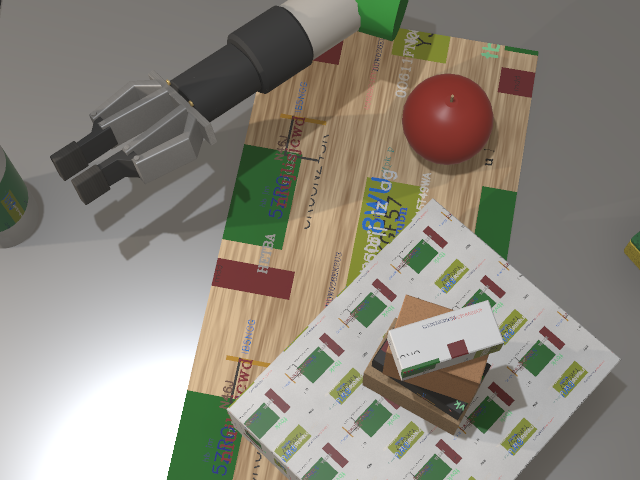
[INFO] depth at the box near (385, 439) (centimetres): 93.5
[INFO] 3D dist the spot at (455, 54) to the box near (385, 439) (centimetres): 38.0
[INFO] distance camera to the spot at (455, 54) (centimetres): 112.6
